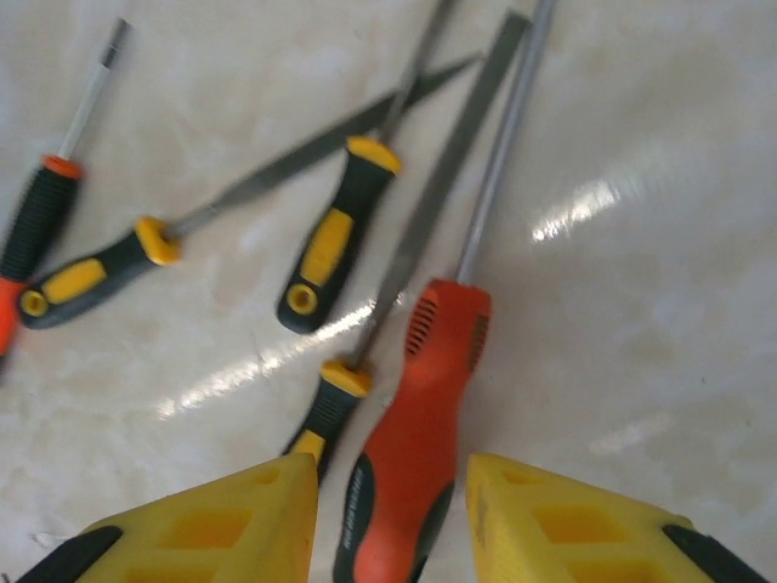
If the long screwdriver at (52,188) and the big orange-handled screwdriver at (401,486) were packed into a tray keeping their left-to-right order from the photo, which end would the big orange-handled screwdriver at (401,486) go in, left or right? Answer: right
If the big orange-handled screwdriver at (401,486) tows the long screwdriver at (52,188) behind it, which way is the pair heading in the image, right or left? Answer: right
